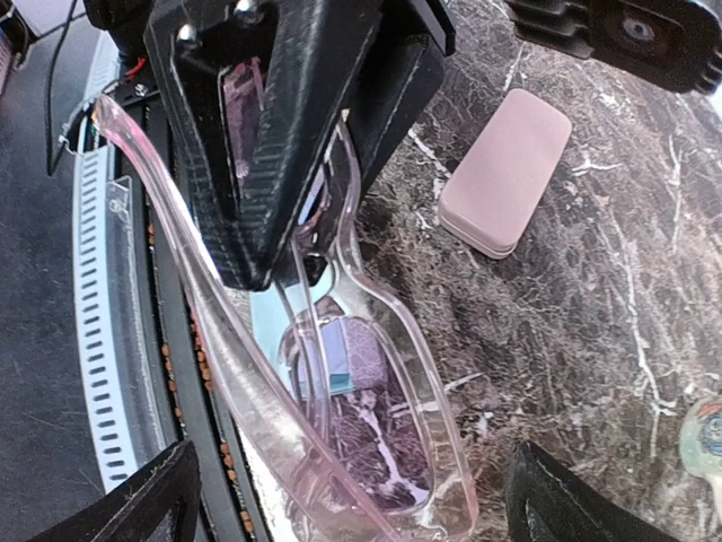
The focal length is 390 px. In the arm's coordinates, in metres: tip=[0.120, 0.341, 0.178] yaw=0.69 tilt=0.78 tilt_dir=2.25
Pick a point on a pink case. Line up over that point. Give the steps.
Pink case: pixel (492, 192)
Going straight down, the gripper lands at: (350, 427)
Offset right in the picture ≈ 0.108 m
Offset up in the picture ≈ 0.165 m
Picture right, in the arm's axes = (cos(yaw), sin(yaw)) = (cos(0.69), sin(0.69)) = (0.771, 0.637)
Picture up, in the arm's axes = (-sin(yaw), cos(yaw)) = (-0.637, 0.771)
Move = offset right × picture right + offset up × picture up = 0.108 × (0.771, 0.637) + 0.165 × (-0.637, 0.771) = (-0.022, 0.196) m
New position = tip + move = (0.120, 0.341) + (-0.022, 0.196) = (0.098, 0.537) m
Distance to move = √((-0.022)² + 0.196²) = 0.197 m
Lined up already (within 0.02 m)? 0.197 ≥ 0.02, so no
